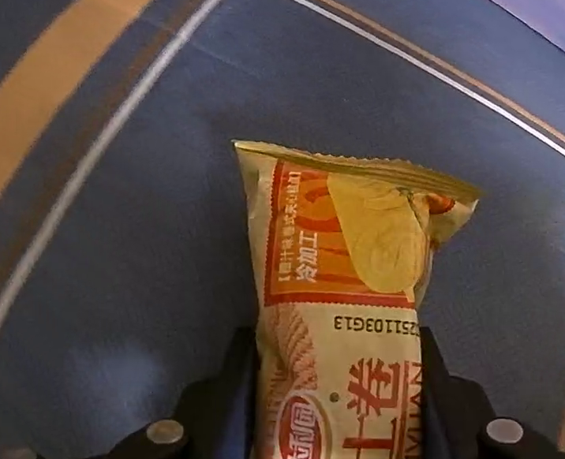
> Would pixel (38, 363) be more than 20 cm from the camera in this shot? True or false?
False.
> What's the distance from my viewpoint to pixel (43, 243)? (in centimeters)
12.9 cm.
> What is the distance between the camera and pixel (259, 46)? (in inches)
6.7 in.
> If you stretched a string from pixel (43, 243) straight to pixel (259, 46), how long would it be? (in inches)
4.0 in.
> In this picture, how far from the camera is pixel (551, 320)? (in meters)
0.161 m.
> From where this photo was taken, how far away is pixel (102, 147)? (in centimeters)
14.3 cm.
